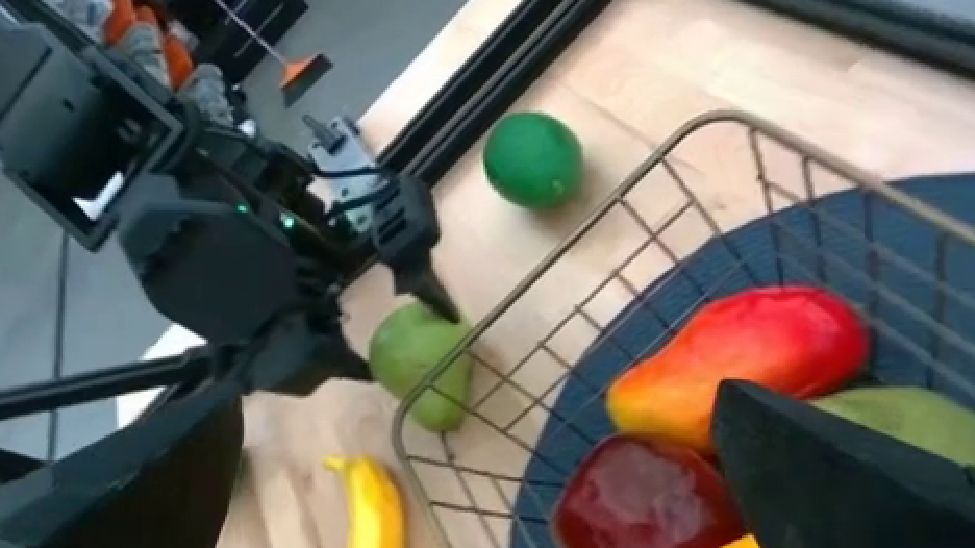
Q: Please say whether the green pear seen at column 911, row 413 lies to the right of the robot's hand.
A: Yes.
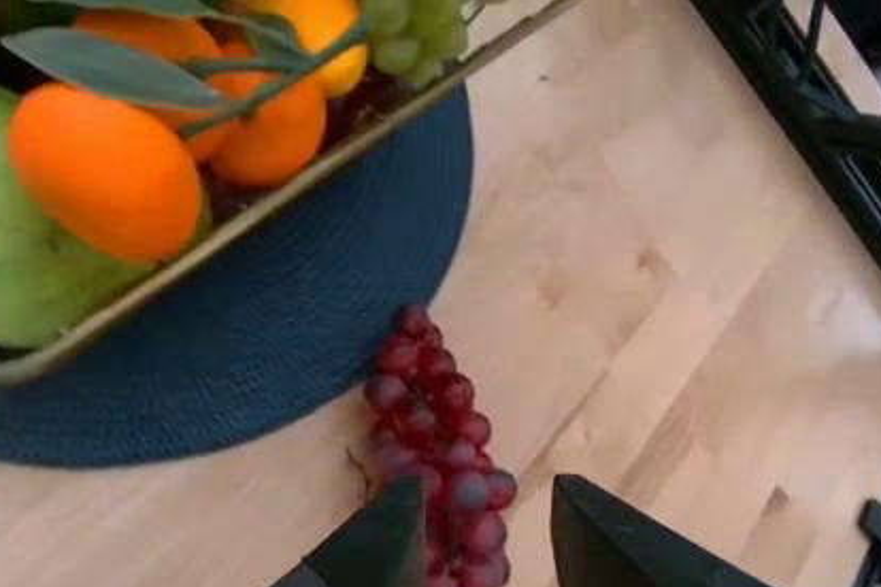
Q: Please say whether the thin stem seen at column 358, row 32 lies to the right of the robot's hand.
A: No.
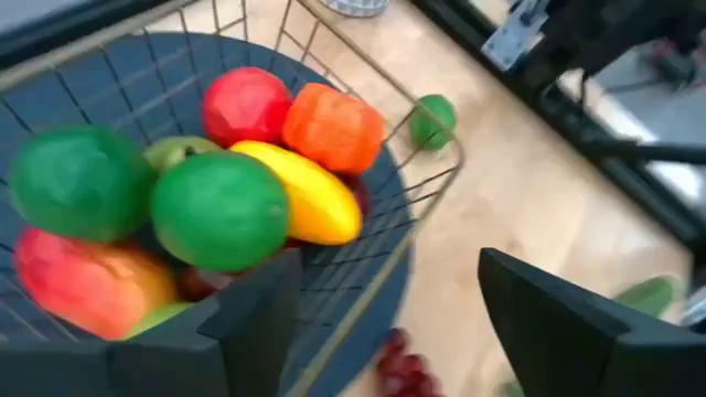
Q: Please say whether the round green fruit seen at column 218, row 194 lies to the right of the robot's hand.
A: No.
